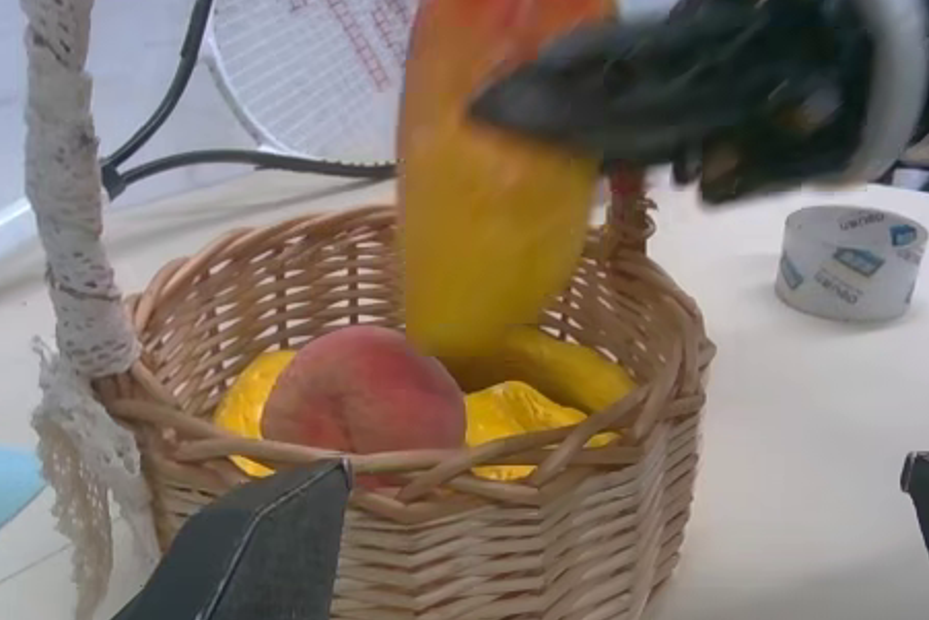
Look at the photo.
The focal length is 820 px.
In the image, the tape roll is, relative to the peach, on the right.
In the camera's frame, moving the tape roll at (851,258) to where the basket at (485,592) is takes 208 mm to the left, 148 mm down and 268 mm back.
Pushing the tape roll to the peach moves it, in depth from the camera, closer
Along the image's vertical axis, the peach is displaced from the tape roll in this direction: down.
